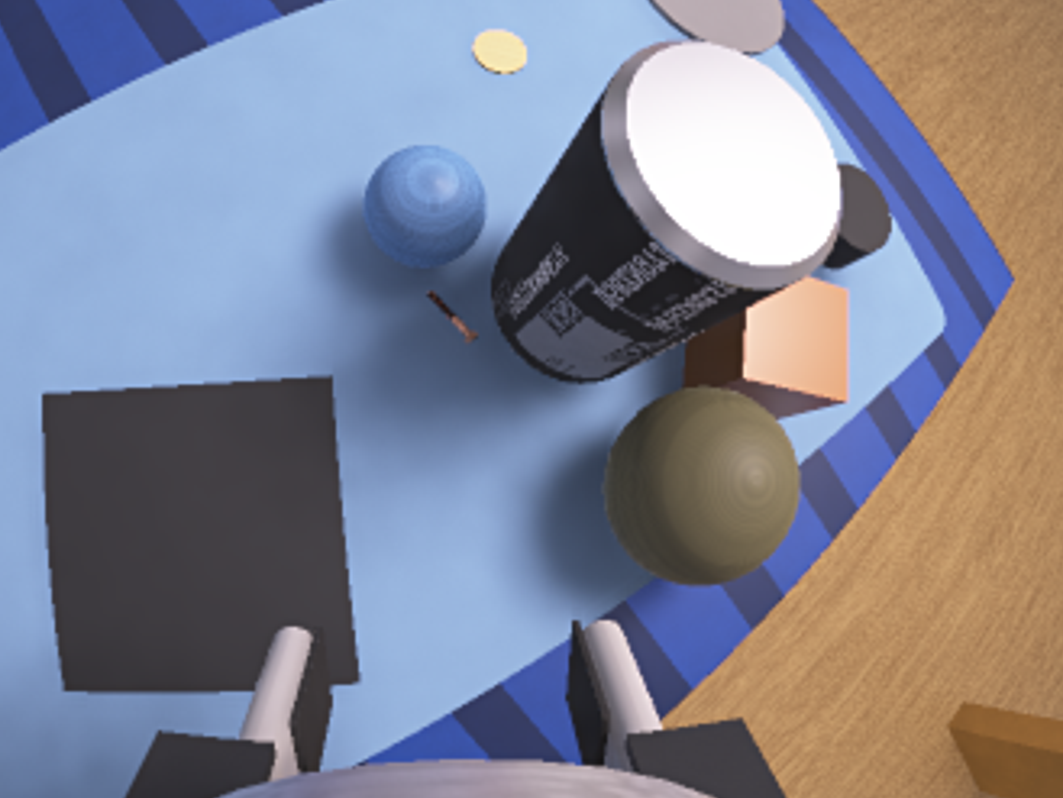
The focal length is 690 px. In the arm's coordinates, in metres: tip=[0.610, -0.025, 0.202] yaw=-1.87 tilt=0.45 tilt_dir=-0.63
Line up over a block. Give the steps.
Block: at (780, 350)
Going straight down, the gripper lands at: (401, 599)
Offset right in the image ≈ 0.126 m
Offset up in the image ≈ 0.079 m
Image right, in the arm's axes = (cos(yaw), sin(yaw)) = (cos(-1.87), sin(-1.87)) = (-0.295, -0.956)
Image up, in the arm's axes = (-sin(yaw), cos(yaw)) = (0.956, -0.295)
Move = offset right * image right + offset up * image up = 0.126 * (-0.295, -0.956) + 0.079 * (0.956, -0.295) = (0.038, -0.144) m
Goal = tip + move = (0.610, -0.025) + (0.038, -0.144) = (0.648, -0.169) m
Length of the move = sqrt(0.038^2 + (-0.144)^2) = 0.149 m
Lined up before moving (within 0.02 m)? 0.149 >= 0.02, so no
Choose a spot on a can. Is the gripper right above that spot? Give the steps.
Can: at (667, 214)
Going straight down, the gripper lands at: (401, 599)
Offset right in the image ≈ 0.045 m
Offset up in the image ≈ 0.088 m
Image right, in the arm's axes = (cos(yaw), sin(yaw)) = (cos(-1.87), sin(-1.87)) = (-0.295, -0.956)
Image up, in the arm's axes = (-sin(yaw), cos(yaw)) = (0.956, -0.295)
Move = offset right * image right + offset up * image up = 0.045 * (-0.295, -0.956) + 0.088 * (0.956, -0.295) = (0.071, -0.069) m
Goal = tip + move = (0.610, -0.025) + (0.071, -0.069) = (0.681, -0.094) m
Length of the move = sqrt(0.071^2 + (-0.069)^2) = 0.099 m
Lined up (within 0.02 m)? 0.099 >= 0.02, so no
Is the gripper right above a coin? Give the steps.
Coin: at (499, 53)
Going straight down, the gripper lands at: (401, 599)
Offset right in the image ≈ 0.043 m
Offset up in the image ≈ 0.219 m
Image right, in the arm's axes = (cos(yaw), sin(yaw)) = (cos(-1.87), sin(-1.87)) = (-0.295, -0.956)
Image up, in the arm's axes = (-sin(yaw), cos(yaw)) = (0.956, -0.295)
Move = offset right * image right + offset up * image up = 0.043 * (-0.295, -0.956) + 0.219 * (0.956, -0.295) = (0.197, -0.106) m
Goal = tip + move = (0.610, -0.025) + (0.197, -0.106) = (0.807, -0.131) m
Length of the move = sqrt(0.197^2 + (-0.106)^2) = 0.224 m
Lined up (within 0.02 m)? 0.224 >= 0.02, so no
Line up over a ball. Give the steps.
Ball: at (702, 486)
Going straight down, the gripper lands at: (401, 599)
Offset right in the image ≈ 0.080 m
Offset up in the image ≈ 0.034 m
Image right, in the arm's axes = (cos(yaw), sin(yaw)) = (cos(-1.87), sin(-1.87)) = (-0.295, -0.956)
Image up, in the arm's axes = (-sin(yaw), cos(yaw)) = (0.956, -0.295)
Move = offset right * image right + offset up * image up = 0.080 * (-0.295, -0.956) + 0.034 * (0.956, -0.295) = (0.009, -0.087) m
Goal = tip + move = (0.610, -0.025) + (0.009, -0.087) = (0.619, -0.112) m
Length of the move = sqrt(0.009^2 + (-0.087)^2) = 0.087 m
Lined up before moving (within 0.02 m)? 0.087 >= 0.02, so no
